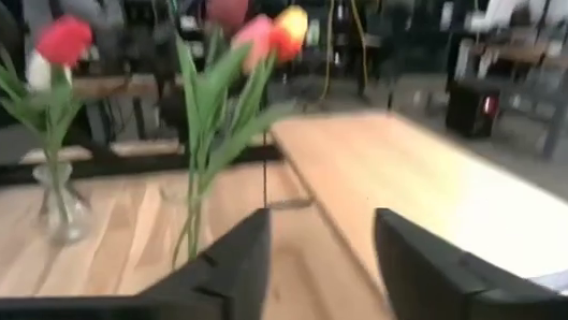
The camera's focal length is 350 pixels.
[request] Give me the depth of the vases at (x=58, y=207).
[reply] ~0.464 metres.
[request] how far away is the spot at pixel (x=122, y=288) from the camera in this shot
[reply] ~0.400 metres.
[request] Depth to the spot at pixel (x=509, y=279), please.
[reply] ~0.061 metres.
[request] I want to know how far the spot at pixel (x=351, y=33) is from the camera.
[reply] ~4.322 metres.
